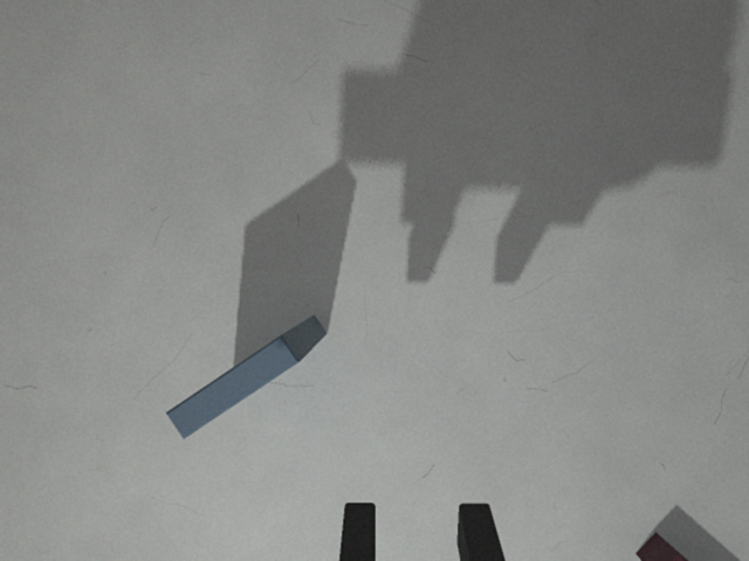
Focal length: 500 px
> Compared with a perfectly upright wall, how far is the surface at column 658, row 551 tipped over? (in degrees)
0 deg.
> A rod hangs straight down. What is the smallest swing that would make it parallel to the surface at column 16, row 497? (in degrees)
90 deg.
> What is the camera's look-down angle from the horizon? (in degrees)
88 deg.
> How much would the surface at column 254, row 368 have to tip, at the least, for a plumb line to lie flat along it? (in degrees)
90 deg.
